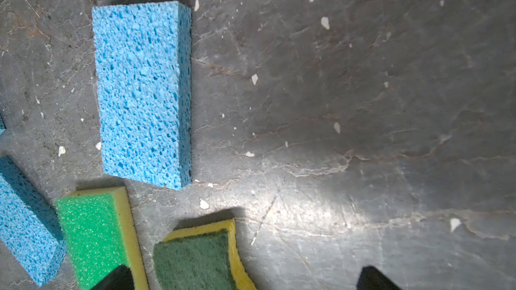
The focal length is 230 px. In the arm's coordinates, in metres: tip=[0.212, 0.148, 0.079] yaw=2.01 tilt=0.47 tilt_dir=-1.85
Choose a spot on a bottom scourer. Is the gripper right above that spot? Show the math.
Bottom scourer: pixel (94, 213)
Where the gripper would land: (280, 204)
Error right in the picture ~ -0.155 m
Error up in the picture ~ -0.022 m
Picture right, in the arm's axes = (cos(yaw), sin(yaw)) = (cos(2.01), sin(2.01)) = (-0.425, 0.905)
Picture up, in the arm's axes = (-sin(yaw), cos(yaw)) = (-0.905, -0.425)
Move = error right * picture right + error up * picture up = -0.155 * (-0.425, 0.905) + (-0.022) * (-0.905, -0.425) = (0.086, -0.131) m
Goal = tip + move = (0.212, 0.148) + (0.086, -0.131) = (0.298, 0.017) m
Length of the move = sqrt(0.086**2 + (-0.131)**2) = 0.157 m
Lined up (within 0.02 m)? 0.157 >= 0.02, so no
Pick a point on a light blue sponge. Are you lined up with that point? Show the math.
Light blue sponge: pixel (11, 207)
Where the gripper would land: (280, 204)
Error right in the picture ~ -0.285 m
Error up in the picture ~ -0.037 m
Picture right, in the arm's axes = (cos(yaw), sin(yaw)) = (cos(2.01), sin(2.01)) = (-0.425, 0.905)
Picture up, in the arm's axes = (-sin(yaw), cos(yaw)) = (-0.905, -0.425)
Move = error right * picture right + error up * picture up = -0.285 * (-0.425, 0.905) + (-0.037) * (-0.905, -0.425) = (0.155, -0.242) m
Goal = tip + move = (0.212, 0.148) + (0.155, -0.242) = (0.367, -0.094) m
Length of the move = sqrt(0.155**2 + (-0.242)**2) = 0.287 m
Lined up (within 0.02 m)? 0.287 >= 0.02, so no
